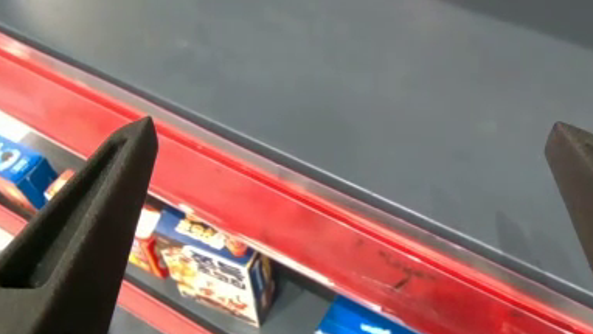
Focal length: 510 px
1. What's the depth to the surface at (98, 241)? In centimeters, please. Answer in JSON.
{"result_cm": 9.1}
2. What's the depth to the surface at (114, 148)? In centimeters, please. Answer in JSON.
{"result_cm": 10.8}
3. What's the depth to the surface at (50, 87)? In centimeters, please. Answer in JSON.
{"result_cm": 25.9}
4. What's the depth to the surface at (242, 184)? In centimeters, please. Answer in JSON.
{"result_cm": 22.6}
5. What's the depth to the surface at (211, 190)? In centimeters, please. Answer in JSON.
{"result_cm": 23.4}
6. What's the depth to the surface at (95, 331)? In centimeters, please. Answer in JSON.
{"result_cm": 9.0}
